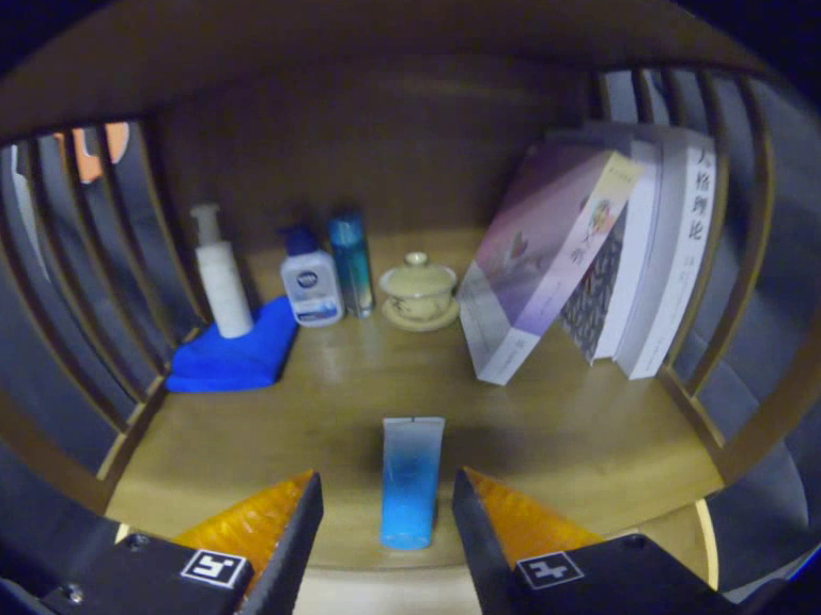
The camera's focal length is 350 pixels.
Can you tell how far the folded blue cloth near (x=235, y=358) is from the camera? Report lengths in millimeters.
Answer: 328 mm
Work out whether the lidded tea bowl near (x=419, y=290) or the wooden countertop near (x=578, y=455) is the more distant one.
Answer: the lidded tea bowl
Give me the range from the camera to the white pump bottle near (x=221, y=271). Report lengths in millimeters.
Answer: 348 mm
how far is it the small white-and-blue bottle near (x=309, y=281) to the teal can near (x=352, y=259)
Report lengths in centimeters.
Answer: 5.4 cm
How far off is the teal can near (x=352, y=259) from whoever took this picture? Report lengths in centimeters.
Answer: 36.9 cm
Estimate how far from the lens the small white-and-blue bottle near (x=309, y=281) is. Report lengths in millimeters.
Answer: 365 mm
